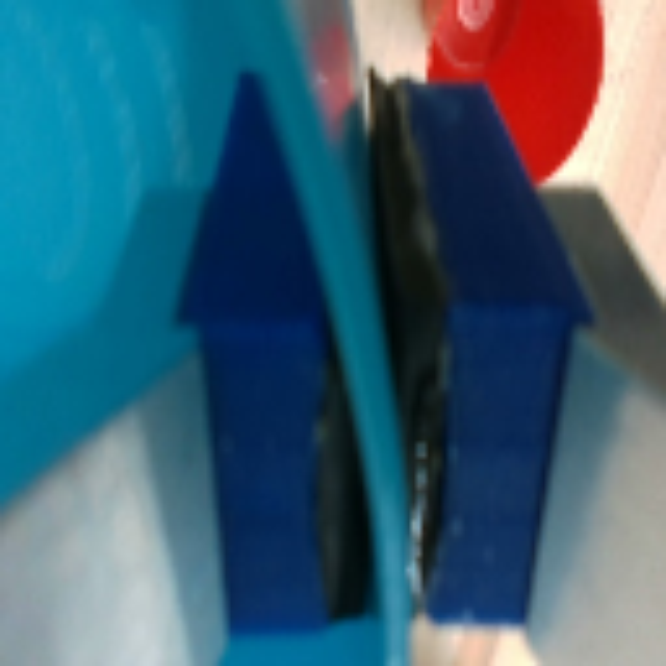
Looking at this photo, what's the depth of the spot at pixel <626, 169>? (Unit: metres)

Roughly 0.36 m from the viewpoint.

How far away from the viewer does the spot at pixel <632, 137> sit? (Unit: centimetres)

Somewhere near 35 cm.

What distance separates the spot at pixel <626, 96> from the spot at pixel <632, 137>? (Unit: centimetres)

I get 2 cm.

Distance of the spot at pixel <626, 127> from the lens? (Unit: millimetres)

It's roughly 349 mm from the lens.

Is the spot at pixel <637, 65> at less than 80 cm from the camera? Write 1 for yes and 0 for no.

1

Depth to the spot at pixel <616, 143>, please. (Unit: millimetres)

Depth: 352 mm.

